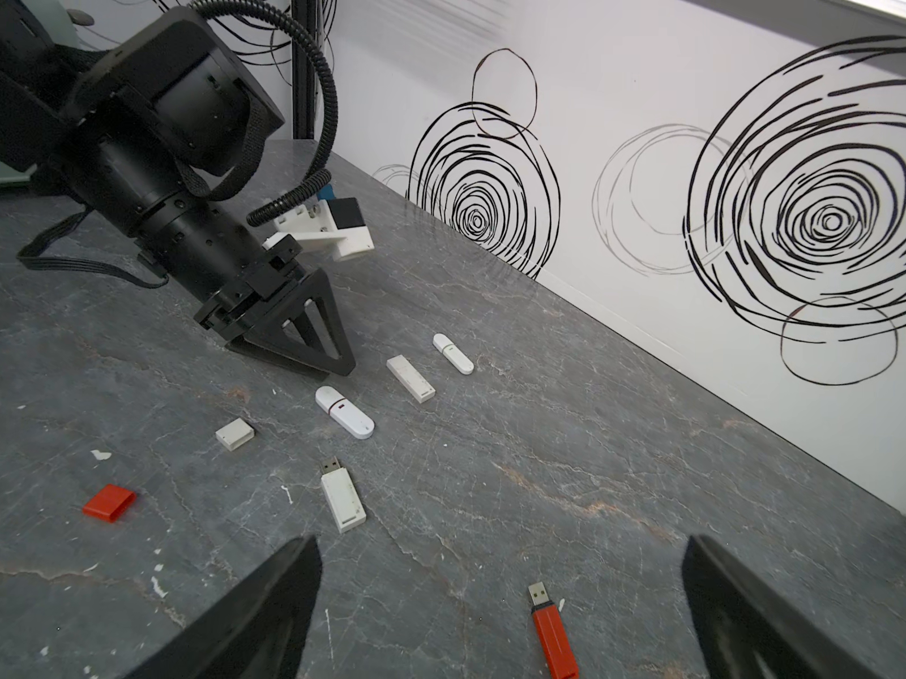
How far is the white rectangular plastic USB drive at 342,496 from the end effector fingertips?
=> approximately 21.4 centimetres
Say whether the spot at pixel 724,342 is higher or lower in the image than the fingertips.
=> higher
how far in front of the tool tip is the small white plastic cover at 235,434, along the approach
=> approximately 15.5 centimetres
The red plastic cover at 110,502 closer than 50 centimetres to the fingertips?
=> yes
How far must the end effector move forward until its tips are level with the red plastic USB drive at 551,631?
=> approximately 7.9 centimetres
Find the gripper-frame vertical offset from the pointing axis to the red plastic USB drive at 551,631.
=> down 18.2 centimetres
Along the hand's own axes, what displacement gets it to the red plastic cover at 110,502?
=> left 23.3 centimetres, down 9.3 centimetres, forward 9.5 centimetres
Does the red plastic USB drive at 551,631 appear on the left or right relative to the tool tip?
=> right
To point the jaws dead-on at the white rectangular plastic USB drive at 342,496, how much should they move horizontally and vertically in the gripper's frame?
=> left 11.5 centimetres, down 12.6 centimetres
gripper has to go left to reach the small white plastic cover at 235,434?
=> yes
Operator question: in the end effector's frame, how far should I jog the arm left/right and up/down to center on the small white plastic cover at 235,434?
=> left 19.7 centimetres, down 9.5 centimetres
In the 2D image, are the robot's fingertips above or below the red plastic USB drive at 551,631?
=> above
